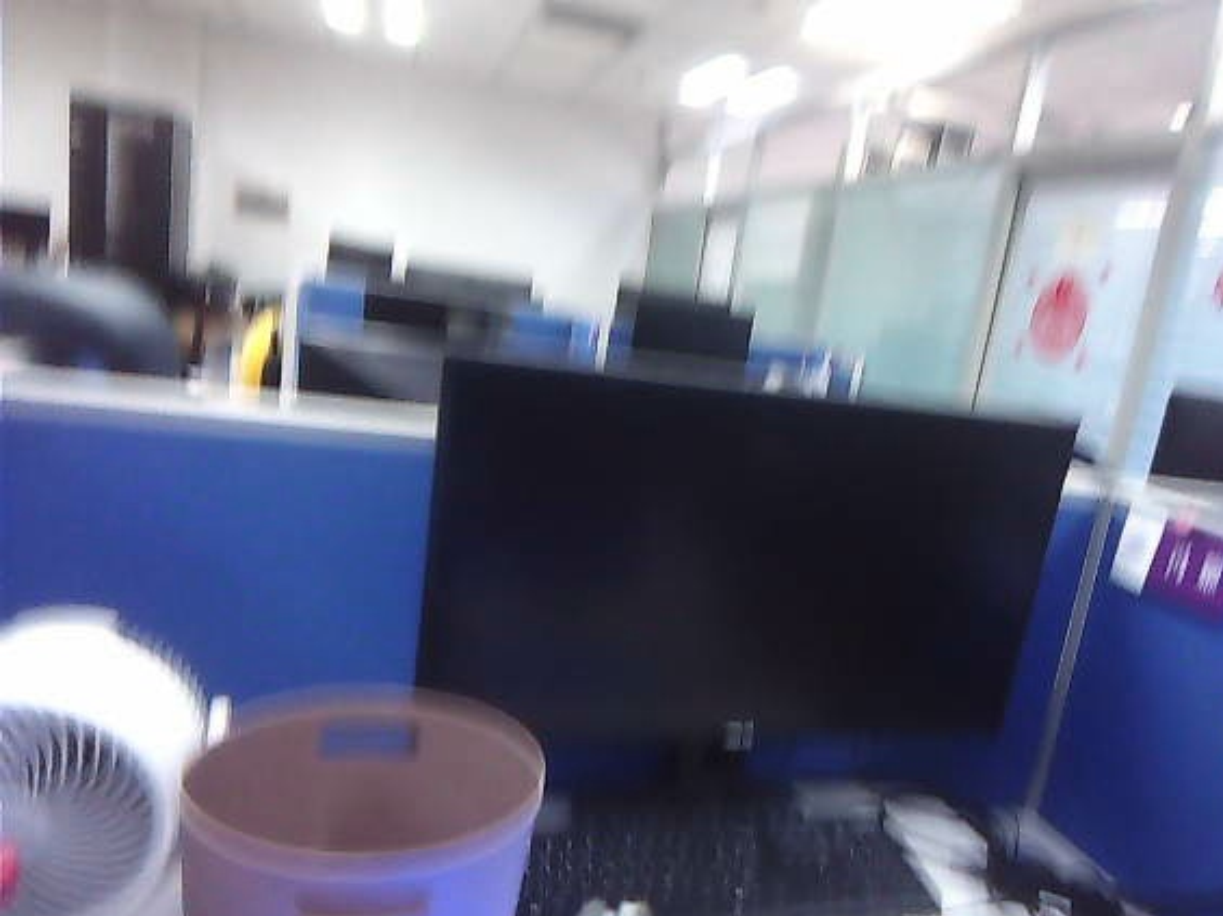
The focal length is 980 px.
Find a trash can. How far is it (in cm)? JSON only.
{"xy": [358, 869], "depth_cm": 48.8}
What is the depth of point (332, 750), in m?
0.662
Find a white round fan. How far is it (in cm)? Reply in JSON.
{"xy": [87, 782], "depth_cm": 65.8}
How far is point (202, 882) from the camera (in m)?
0.509
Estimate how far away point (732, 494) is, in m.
0.879
